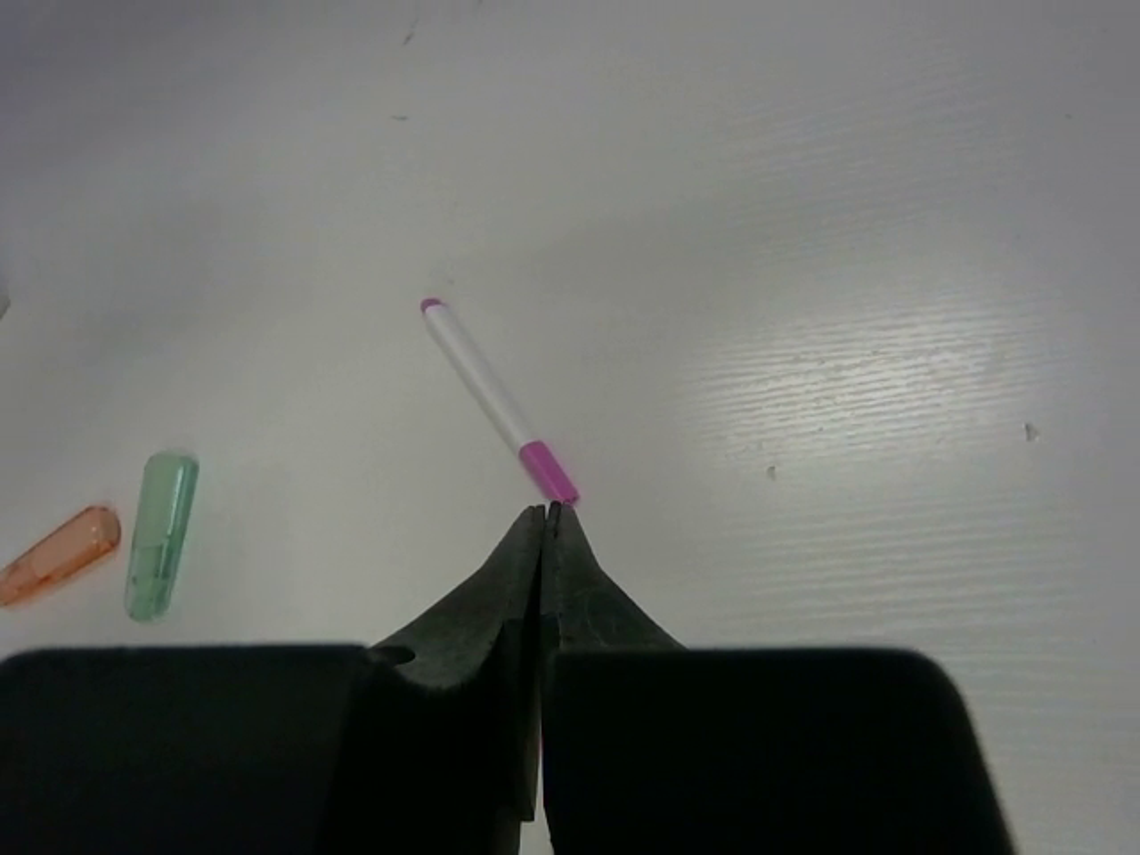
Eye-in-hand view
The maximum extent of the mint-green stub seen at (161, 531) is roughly 0.08 m.
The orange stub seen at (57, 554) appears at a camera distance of 0.37 m.
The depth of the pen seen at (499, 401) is 0.31 m.
